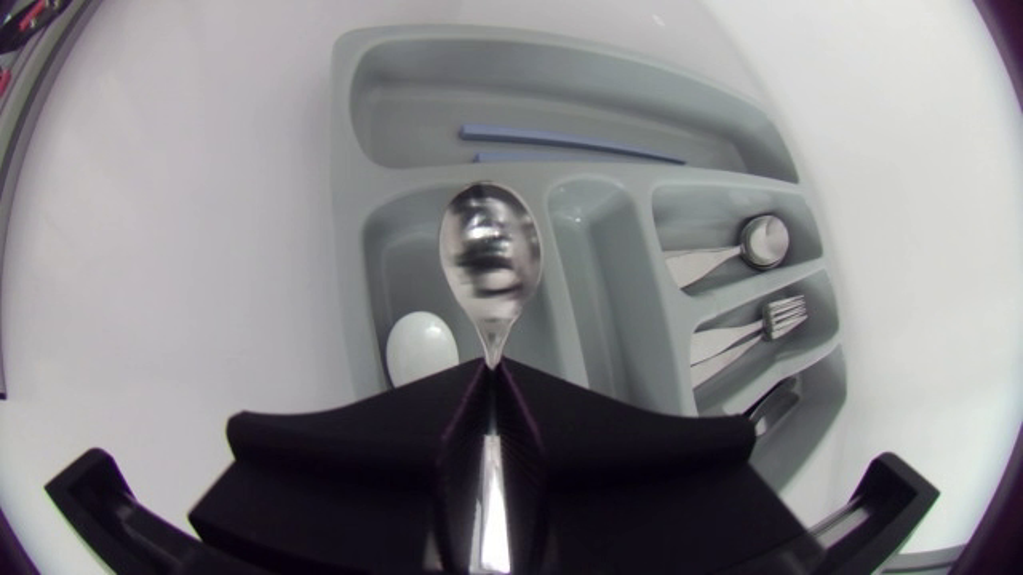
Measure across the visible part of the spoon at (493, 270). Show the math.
Real size ≈ 2.5 cm
Edges: (453, 290), (539, 248)
Apparent size = √((539 − 453)² + (290 − 248)²) = 96 px
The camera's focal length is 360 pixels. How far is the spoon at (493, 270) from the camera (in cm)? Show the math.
Distance = focal length × real size ÷ apparent size = 360 × 2.5 ÷ 96 = 9.4 cm
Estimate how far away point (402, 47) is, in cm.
14.0
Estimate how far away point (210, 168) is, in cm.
12.4
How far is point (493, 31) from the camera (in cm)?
15.0
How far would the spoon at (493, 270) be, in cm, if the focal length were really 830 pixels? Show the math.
Distance = focal length × real size ÷ apparent size = 830 × 2.5 ÷ 96 = 21.6 cm
